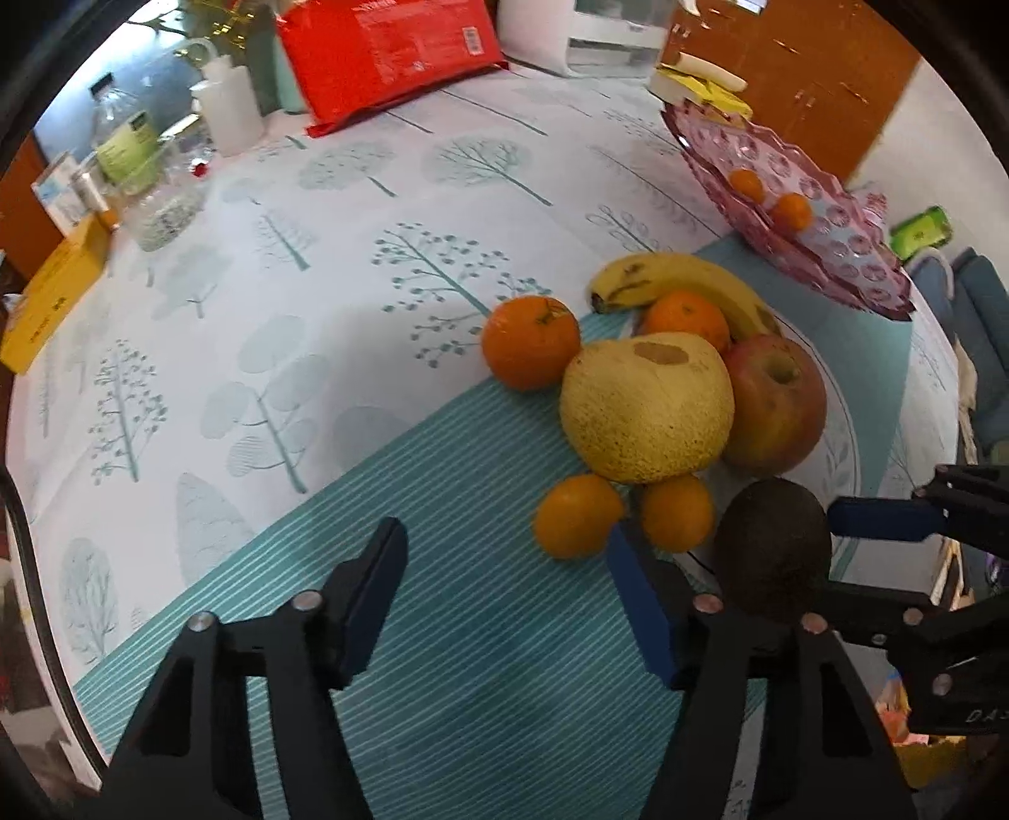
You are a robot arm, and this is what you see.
Prompt: I'm trying to figure out the layout here. Is the red apple on the left or the right of the small orange at (530, 337) in the photo?
[A] left
[B] right
Response: B

Prompt: Measured from the camera's view, what's the offset of the banana at (635, 280) from the red apple at (779, 391) in left/right, up/down and forward/back?
[A] 1.8 in right / 2.5 in up / 2.1 in forward
[B] 1.8 in left / 2.5 in down / 2.1 in forward
[C] 1.8 in right / 2.5 in down / 2.1 in forward
[D] 1.8 in left / 2.5 in up / 2.1 in forward
Response: D

Prompt: Is the small orange at (530, 337) too big across to fit between gripper fingers set to 0.7 in?
[A] Yes
[B] No
Response: A

